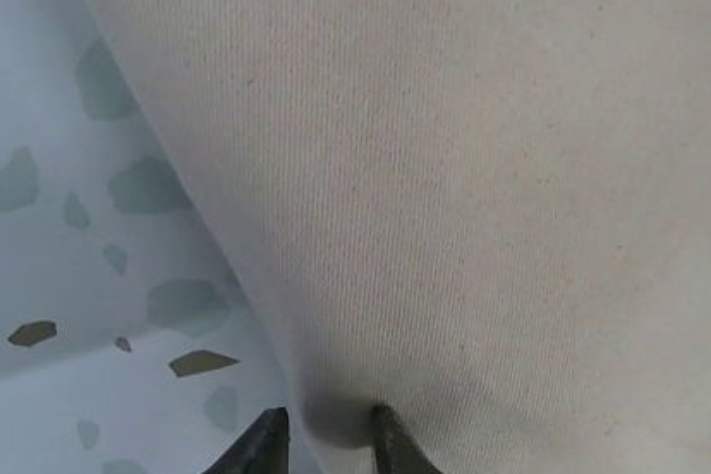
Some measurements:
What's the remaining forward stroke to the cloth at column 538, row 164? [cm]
The cloth at column 538, row 164: 5.2 centimeters.

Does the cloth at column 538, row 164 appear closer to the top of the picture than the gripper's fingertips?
Yes.

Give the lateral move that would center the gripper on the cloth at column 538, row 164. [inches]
It comes to 1.9 inches right.

